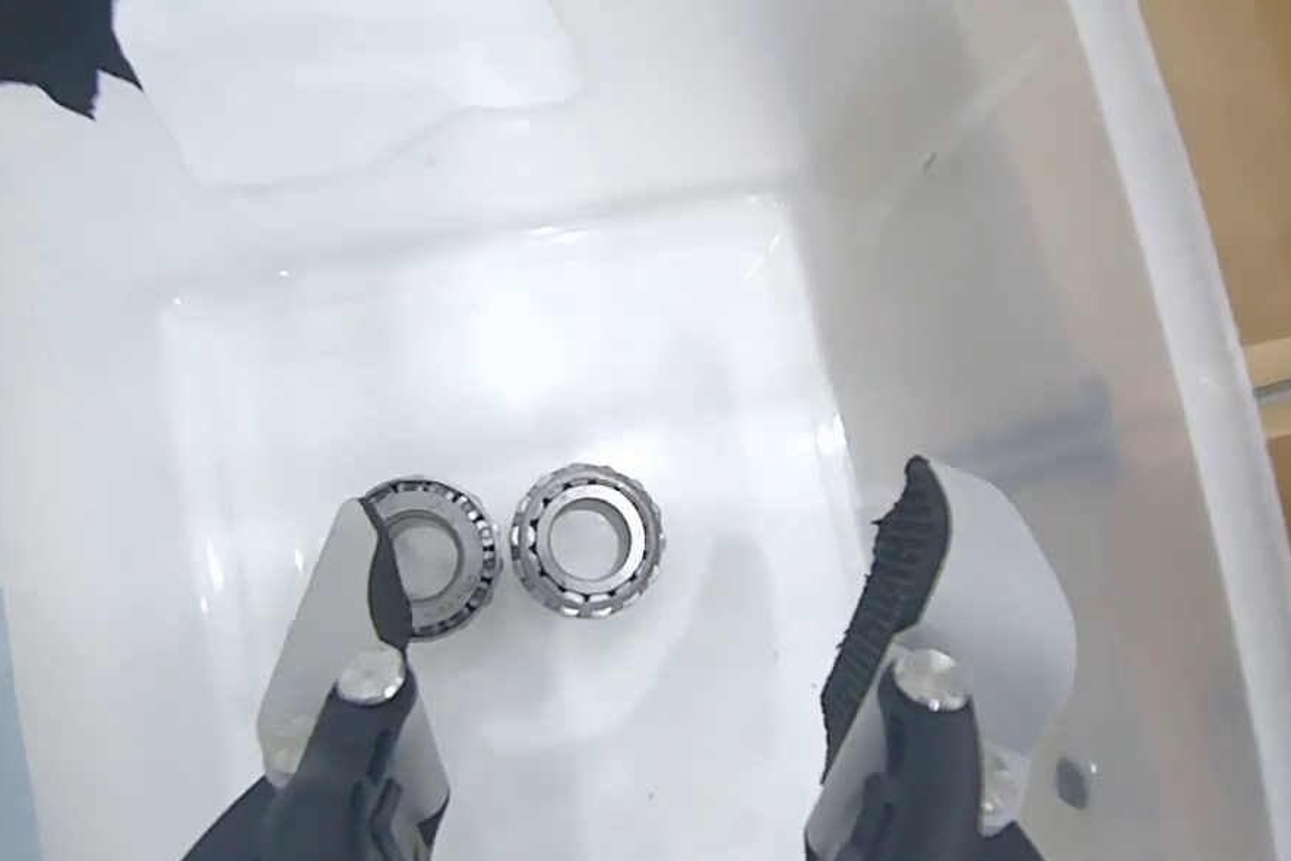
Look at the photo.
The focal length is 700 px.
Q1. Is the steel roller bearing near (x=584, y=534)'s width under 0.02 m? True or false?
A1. False.

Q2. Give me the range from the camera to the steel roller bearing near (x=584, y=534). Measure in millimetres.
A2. The camera is 175 mm from the steel roller bearing near (x=584, y=534).

